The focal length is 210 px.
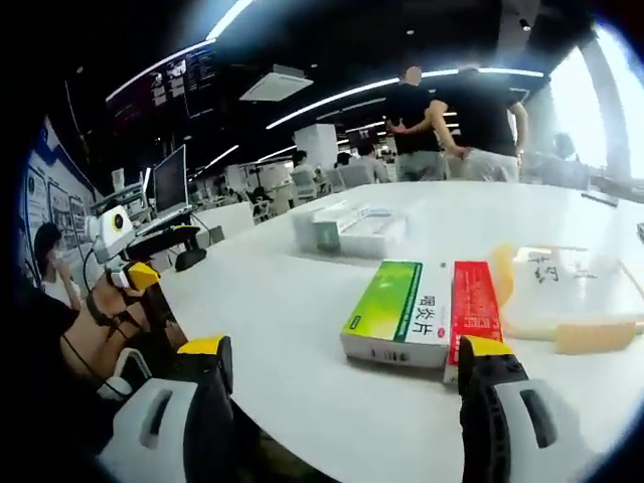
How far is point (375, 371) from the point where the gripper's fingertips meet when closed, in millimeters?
42

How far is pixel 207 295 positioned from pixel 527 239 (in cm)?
54.4

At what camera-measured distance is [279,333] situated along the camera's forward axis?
0.19 meters

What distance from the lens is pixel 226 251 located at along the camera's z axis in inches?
19.58

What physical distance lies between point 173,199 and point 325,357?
2.829 ft

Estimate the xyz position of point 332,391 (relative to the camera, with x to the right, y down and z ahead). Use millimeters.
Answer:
(-8, 105, 125)

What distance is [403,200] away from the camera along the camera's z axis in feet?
2.22

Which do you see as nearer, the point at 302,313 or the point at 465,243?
the point at 302,313

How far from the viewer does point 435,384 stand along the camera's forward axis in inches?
4.46

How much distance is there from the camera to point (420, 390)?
0.11 meters

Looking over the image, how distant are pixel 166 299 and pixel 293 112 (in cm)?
463.2

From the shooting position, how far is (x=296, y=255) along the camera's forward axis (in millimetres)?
385

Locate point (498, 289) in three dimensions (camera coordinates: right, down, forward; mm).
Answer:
(137, 40, 150)

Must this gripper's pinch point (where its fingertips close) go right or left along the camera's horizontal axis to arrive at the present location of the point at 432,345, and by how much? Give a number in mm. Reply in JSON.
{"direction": "right", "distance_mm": 46}

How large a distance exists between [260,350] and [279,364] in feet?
0.10

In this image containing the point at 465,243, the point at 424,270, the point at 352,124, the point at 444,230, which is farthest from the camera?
the point at 352,124

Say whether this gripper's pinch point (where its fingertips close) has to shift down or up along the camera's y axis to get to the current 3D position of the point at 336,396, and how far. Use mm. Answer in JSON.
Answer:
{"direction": "down", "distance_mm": 50}

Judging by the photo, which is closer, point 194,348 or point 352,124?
point 194,348

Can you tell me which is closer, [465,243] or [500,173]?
[465,243]

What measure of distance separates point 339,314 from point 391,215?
23.5 centimetres

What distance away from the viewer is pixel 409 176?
1445mm

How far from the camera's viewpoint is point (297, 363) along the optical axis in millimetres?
155

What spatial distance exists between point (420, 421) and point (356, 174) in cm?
262.9

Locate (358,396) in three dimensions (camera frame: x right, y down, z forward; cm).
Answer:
(1.0, 10.4, 11.8)

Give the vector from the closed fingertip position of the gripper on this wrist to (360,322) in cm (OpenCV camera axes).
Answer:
(0.1, 0.3, 2.5)

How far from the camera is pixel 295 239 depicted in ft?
1.55

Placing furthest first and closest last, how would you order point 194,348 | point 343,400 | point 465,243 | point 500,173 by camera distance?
point 500,173
point 465,243
point 343,400
point 194,348
